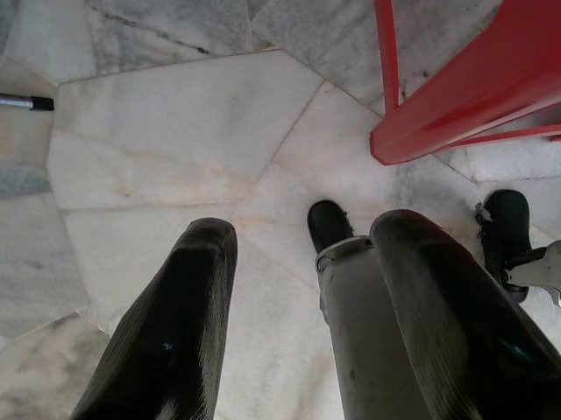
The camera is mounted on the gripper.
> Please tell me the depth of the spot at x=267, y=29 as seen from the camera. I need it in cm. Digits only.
61.6
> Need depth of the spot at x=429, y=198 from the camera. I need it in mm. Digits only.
623
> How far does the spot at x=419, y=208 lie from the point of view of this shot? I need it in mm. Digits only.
628
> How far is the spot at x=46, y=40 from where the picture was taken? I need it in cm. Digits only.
65.3
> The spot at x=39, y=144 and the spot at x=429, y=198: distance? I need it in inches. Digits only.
28.7
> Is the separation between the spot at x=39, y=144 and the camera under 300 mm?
No
